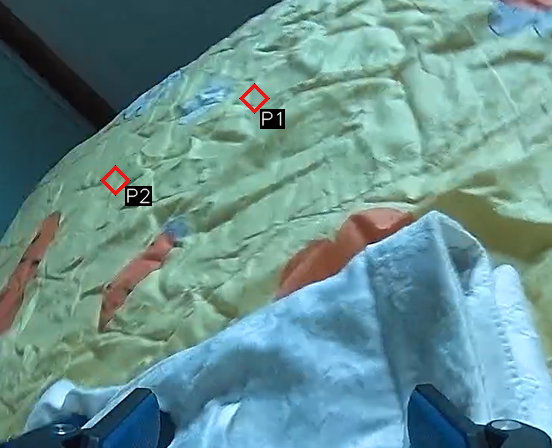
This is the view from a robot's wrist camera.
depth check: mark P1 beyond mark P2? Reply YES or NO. NO.
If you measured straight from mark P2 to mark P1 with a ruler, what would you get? 19.2 cm.
